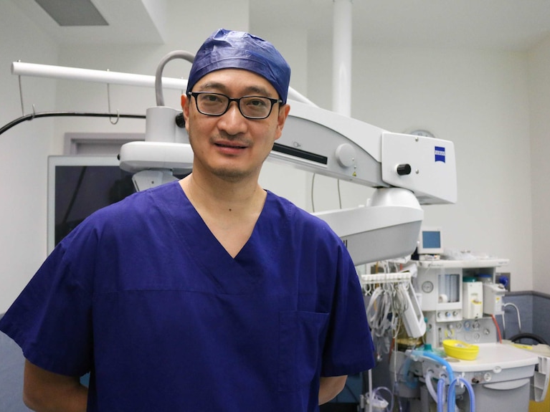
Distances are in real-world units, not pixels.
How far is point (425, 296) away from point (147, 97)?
216 centimetres

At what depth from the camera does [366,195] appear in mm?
3420

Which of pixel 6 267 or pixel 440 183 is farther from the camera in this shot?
pixel 6 267

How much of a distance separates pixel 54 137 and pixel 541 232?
3790 millimetres

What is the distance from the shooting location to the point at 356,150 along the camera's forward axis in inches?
49.4

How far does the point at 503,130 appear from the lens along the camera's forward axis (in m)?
3.58

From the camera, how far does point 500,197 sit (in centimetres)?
355

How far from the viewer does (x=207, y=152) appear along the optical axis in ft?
2.53

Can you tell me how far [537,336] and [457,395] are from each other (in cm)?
132

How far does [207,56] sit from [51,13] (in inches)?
75.2

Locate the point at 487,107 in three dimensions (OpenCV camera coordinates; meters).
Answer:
(1.86, -0.87, 3.59)

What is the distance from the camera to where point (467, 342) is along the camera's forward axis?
2670 millimetres

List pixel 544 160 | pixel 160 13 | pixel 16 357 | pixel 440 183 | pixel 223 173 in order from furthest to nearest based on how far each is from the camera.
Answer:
1. pixel 544 160
2. pixel 160 13
3. pixel 16 357
4. pixel 440 183
5. pixel 223 173

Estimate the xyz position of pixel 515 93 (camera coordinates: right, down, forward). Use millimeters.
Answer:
(2119, -991, 3612)

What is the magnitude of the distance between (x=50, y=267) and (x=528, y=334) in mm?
3407

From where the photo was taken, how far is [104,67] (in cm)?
263

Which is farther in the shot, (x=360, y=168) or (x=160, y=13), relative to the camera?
(x=160, y=13)

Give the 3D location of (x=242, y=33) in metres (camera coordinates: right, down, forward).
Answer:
(-0.07, -0.37, 0.86)

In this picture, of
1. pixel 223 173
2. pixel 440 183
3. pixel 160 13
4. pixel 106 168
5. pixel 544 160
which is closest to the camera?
pixel 223 173

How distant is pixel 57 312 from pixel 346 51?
2.42 metres

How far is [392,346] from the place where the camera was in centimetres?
253

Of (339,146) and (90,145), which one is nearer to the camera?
(339,146)

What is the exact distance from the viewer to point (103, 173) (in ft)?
5.64
